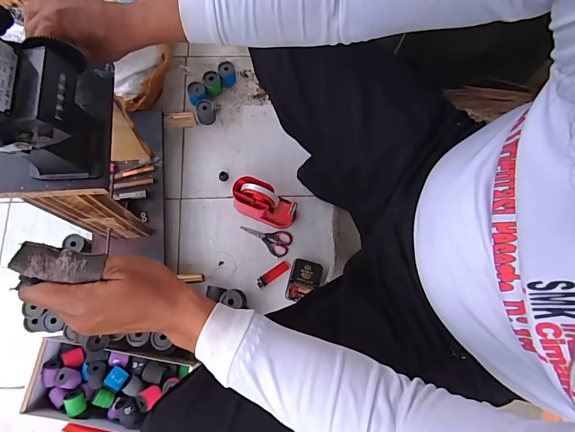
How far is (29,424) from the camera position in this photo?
724 millimetres

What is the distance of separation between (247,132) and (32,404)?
2.380 feet

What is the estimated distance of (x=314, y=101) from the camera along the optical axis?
58.8 centimetres

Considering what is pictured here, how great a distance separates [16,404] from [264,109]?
853mm

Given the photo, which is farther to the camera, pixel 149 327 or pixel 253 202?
pixel 253 202

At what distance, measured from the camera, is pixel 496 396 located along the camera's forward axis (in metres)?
0.502

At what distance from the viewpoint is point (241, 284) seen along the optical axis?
0.825 meters

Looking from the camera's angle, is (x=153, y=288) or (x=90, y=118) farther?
(x=90, y=118)

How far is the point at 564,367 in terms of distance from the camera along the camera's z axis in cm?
27.7

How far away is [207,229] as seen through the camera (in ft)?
2.808

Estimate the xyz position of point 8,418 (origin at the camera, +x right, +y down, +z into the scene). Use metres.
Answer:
(-0.563, 0.406, 0.724)

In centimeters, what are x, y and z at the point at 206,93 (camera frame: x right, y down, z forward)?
(-20.6, -30.8, 90.1)

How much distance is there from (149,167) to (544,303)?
0.742 meters

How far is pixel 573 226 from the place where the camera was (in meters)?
0.274

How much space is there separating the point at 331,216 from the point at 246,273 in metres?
0.236

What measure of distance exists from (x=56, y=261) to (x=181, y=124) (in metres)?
0.649

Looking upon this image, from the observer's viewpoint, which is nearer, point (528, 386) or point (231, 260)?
point (528, 386)

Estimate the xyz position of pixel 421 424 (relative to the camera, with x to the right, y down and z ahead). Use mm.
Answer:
(110, 171, 318)

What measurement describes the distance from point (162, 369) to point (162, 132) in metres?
0.522

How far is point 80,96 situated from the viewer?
0.483 m

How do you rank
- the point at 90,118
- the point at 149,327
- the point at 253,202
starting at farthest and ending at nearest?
the point at 253,202
the point at 90,118
the point at 149,327

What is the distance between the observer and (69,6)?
1.327 ft

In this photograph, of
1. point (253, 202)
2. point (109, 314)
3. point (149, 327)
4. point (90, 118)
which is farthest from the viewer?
point (253, 202)
